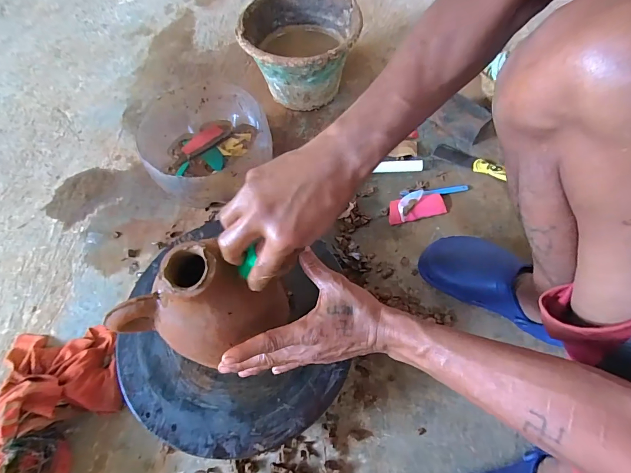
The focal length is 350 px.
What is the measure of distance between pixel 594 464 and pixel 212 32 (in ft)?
3.829

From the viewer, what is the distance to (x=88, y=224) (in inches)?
27.87

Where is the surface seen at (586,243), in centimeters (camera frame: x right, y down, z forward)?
(22.1, 0.6, 28.6)

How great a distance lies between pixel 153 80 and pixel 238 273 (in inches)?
31.51

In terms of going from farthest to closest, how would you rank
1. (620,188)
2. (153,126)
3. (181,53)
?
(181,53)
(153,126)
(620,188)

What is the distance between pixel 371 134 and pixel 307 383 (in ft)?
1.094

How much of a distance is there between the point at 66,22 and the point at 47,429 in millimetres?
1193

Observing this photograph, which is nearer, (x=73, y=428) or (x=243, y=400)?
(x=243, y=400)

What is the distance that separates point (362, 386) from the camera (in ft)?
1.776

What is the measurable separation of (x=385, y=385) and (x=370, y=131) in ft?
1.315

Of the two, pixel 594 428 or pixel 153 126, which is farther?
pixel 153 126

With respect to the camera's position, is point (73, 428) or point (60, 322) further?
point (60, 322)

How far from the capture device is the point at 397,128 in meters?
0.304

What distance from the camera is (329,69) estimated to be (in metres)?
0.718

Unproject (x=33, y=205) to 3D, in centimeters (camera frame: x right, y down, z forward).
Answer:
(-59.3, -6.5, 74.0)

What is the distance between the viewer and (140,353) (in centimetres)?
49.9

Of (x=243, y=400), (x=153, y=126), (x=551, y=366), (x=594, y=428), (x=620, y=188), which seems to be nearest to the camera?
(x=620, y=188)

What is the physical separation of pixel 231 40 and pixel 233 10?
0.163 metres

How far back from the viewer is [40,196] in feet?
2.459

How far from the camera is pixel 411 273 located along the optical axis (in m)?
0.618

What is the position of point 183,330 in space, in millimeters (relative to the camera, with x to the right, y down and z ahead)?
(-138, 98, 367)

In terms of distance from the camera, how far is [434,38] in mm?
299

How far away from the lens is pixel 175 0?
110.3 cm
